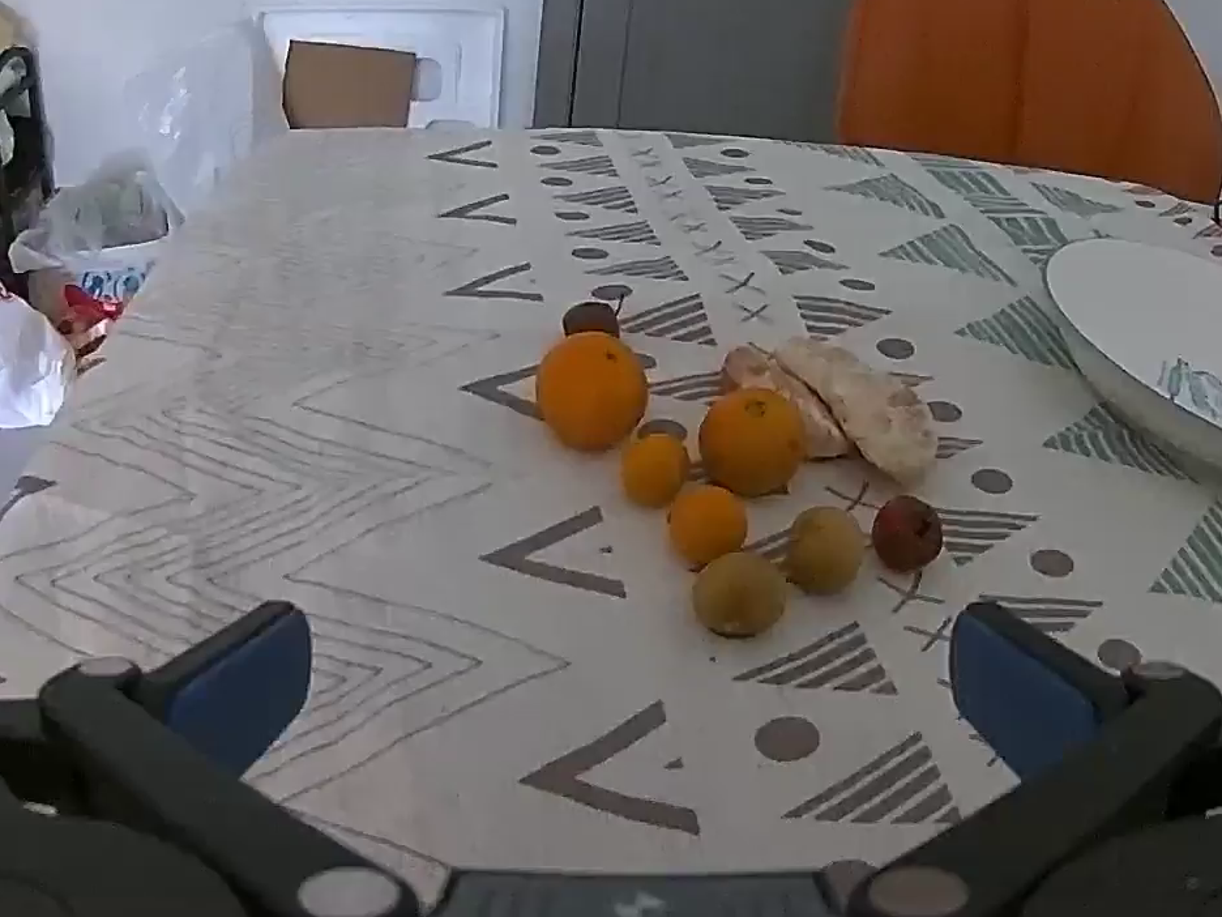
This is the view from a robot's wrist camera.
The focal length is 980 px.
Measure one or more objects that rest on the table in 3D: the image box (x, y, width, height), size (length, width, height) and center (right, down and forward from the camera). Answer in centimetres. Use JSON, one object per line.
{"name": "green round fruit", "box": [783, 506, 83, 88], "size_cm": [2.5, 1.6, 2.0], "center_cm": [6.8, 3.2, 30.9]}

